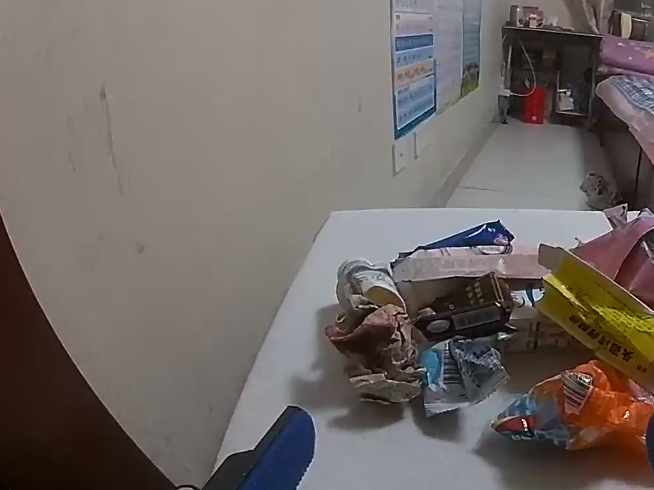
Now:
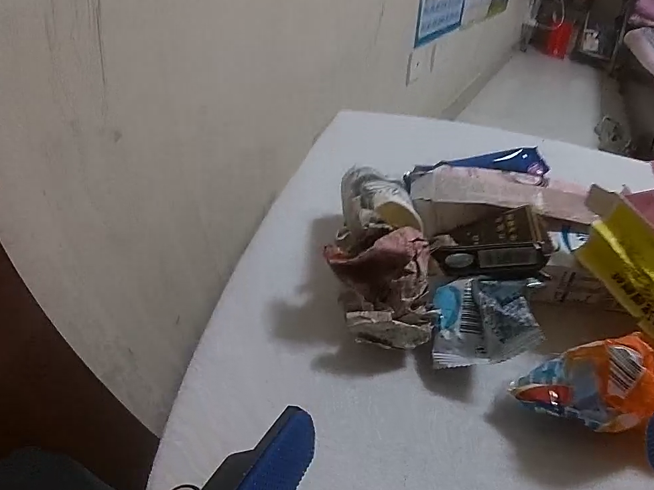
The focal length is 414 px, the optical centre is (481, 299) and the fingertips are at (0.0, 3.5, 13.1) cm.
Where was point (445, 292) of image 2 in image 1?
[429, 354]
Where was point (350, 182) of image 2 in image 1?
[344, 274]
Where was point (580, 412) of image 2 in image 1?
[547, 433]
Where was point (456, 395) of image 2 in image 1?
[449, 436]
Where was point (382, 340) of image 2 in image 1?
[380, 397]
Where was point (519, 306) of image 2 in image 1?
[490, 355]
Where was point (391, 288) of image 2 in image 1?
[383, 355]
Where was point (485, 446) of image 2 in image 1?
[477, 473]
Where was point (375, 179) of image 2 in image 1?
[363, 269]
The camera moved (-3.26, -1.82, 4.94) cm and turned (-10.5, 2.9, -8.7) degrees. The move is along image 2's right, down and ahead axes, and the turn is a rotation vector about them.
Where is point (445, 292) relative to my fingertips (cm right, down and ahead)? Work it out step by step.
Same point in image 1: (429, 354)
Lens distortion: small
Corrected for the turn = (429, 354) rotated by (10.5, -2.9, 8.7) degrees = (406, 268)
Disparity in x = 406 − 445 = -39 px
Pixels from centre = 406 − 481 = -75 px
Depth = (focal length × move right − pixels from centre × move ahead) / disparity = (414 × (-3.26) − (-75) × 4.94) / (-39) = (-1349.64 − (-370.5)) / (-39) = -979.14 / (-39) = 25.1 cm
Right of the camera = (x − centre x) × depth / focal length = (445 − 481) × 25.1 / 414 = -2.2 cm
Down from the camera = (y − centre y) × depth / focal length = (292 − 299) × 25.1 / 414 = -0.4 cm
From the fingertips = (right, down, depth) − fingertips = (-2.2, -0.4, 25.1) − (0.0, 3.5, 13.1) = (-2.2, -3.9, 12.0) cm
If I closed now, would that point be between the fingertips? no
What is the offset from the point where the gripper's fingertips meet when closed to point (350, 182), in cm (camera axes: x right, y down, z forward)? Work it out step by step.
Same point in image 1: (344, 274)
Lens distortion: too large to triangulate
Depth by eye ≈ 28.2 cm
Right of the camera ≈ -9.5 cm
Down from the camera ≈ -8.6 cm
From the fingertips = (right, down, depth) − fingertips = (-9.5, -8.6, 28.2) − (0.0, 3.5, 13.1) = (-9.5, -12.1, 15.1) cm
If I closed now, would that point be between the fingertips? no
